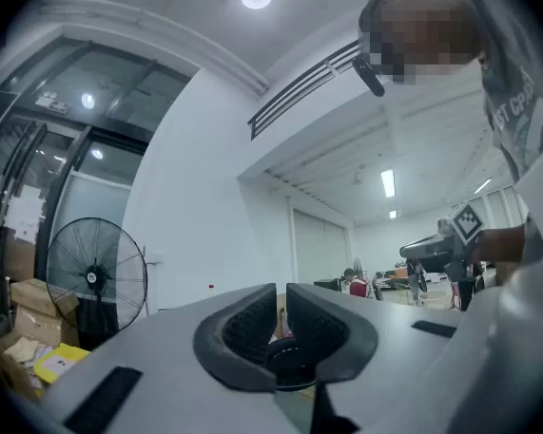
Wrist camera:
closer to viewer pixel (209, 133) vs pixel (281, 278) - pixel (209, 133)
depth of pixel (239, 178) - 198 cm
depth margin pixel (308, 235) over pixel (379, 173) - 101 cm
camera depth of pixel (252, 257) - 185 cm
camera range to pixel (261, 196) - 224 cm
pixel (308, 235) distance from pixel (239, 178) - 203 cm
